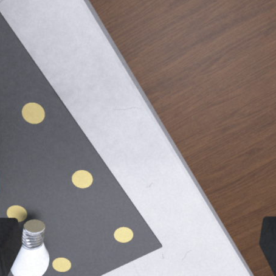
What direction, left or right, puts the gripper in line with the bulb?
left
